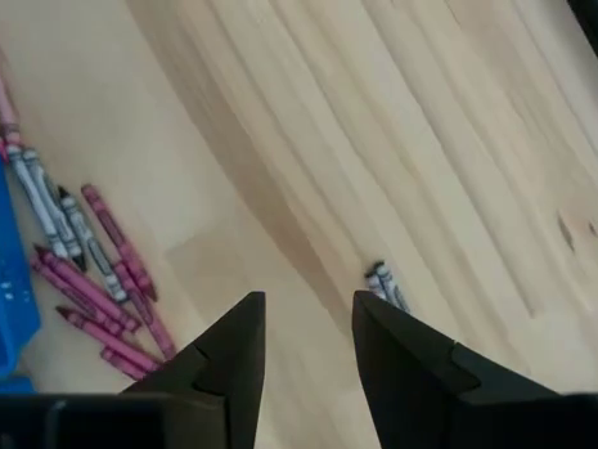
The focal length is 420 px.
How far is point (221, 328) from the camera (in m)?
0.080
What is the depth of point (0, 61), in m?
0.285
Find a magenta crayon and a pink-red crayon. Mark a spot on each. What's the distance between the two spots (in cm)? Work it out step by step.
Magenta crayon: pixel (61, 265), depth: about 28.2 cm
Pink-red crayon: pixel (131, 259), depth: about 28.6 cm
Difference in the image plane: about 4.7 cm
Depth difference = 28.6 - 28.2 = 0.4 cm
Distance = sqrt(difference in the image plane^2 + depth difference^2) = sqrt(4.7^2 + 0.4^2) = 4.7 cm
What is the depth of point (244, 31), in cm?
29.1
